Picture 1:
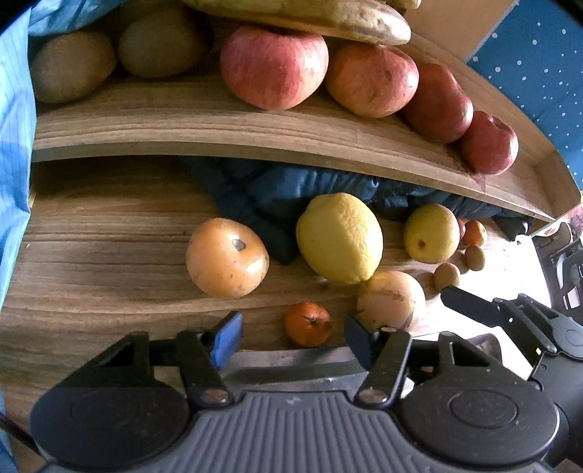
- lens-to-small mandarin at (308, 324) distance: 0.156m
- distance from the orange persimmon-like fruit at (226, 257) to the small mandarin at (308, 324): 0.062m
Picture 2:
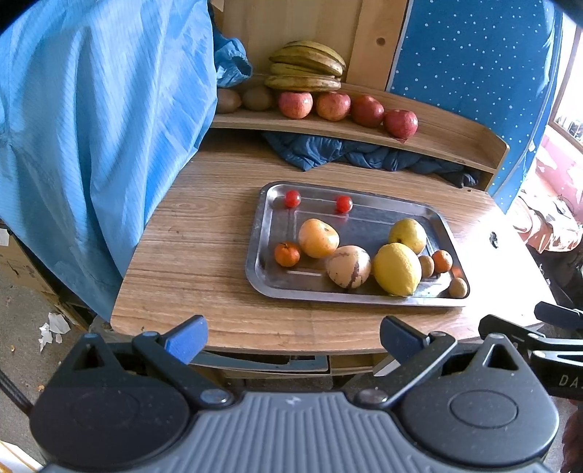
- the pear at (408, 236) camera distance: 0.311m
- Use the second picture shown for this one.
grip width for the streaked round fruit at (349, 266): 0.048m
